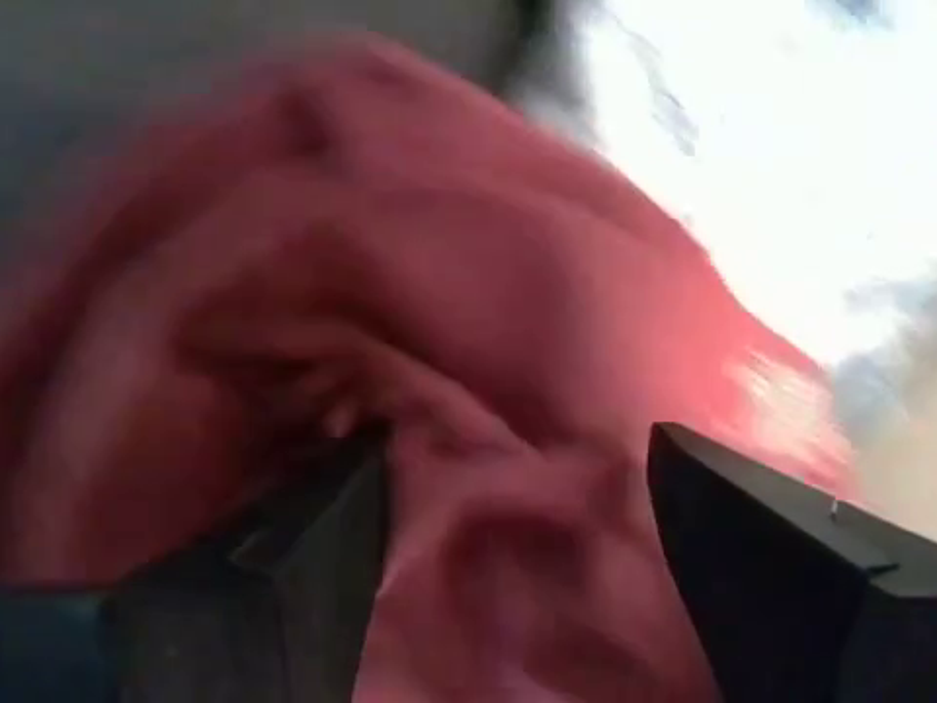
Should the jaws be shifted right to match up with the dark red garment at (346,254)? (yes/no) No
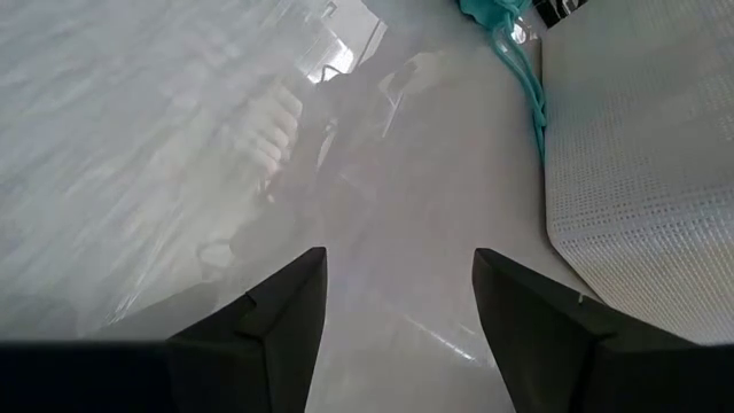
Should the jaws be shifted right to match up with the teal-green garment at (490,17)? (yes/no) Yes
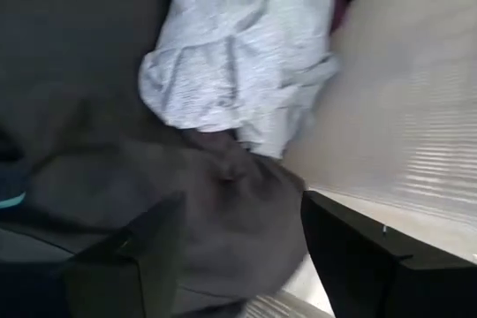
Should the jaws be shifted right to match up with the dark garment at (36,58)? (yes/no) No
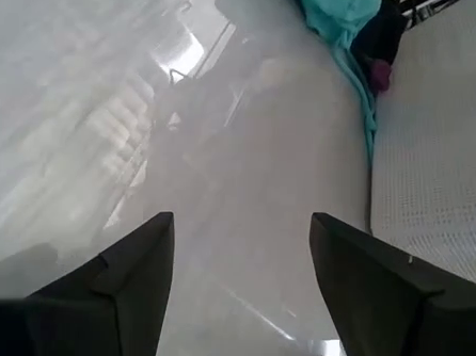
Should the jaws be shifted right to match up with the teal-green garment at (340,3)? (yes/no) Yes
